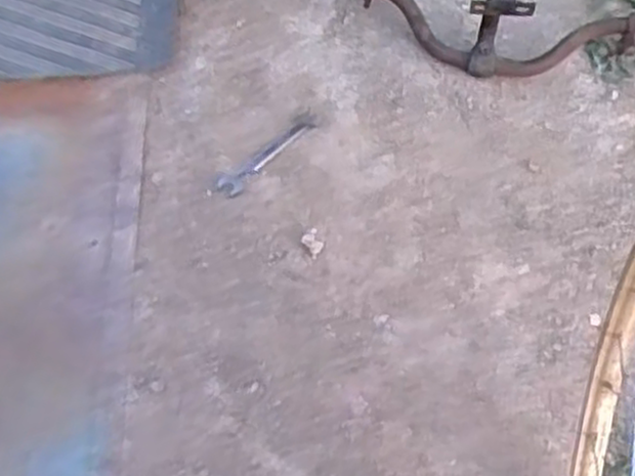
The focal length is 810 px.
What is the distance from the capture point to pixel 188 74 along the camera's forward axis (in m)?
0.957

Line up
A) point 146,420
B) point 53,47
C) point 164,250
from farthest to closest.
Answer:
point 53,47 > point 164,250 > point 146,420

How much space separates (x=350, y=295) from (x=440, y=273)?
0.331 feet

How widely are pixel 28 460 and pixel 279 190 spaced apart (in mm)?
372

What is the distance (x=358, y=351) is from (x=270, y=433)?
0.121 m

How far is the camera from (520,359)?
81.6 centimetres

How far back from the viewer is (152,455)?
75.5cm

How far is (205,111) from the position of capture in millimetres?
938

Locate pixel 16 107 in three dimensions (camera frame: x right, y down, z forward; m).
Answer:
(-0.336, -0.145, 0.899)

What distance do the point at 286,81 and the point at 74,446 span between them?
47.0cm

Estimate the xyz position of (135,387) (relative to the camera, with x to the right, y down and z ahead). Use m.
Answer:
(-0.177, 0.145, 0.785)

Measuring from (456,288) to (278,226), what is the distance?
7.92 inches

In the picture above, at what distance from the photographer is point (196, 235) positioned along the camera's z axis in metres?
0.870

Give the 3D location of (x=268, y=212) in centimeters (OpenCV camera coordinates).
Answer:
(-5.3, -2.8, 88.2)

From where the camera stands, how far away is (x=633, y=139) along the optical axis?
95.1 centimetres

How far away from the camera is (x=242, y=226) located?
0.875 m

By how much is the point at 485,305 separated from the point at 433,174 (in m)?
0.167

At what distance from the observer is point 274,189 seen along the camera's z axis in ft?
2.934

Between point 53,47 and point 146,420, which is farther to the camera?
point 53,47

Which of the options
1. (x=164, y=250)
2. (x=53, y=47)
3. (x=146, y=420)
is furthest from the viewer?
(x=53, y=47)

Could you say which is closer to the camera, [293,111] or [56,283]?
[56,283]

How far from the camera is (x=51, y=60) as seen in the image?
93.7cm
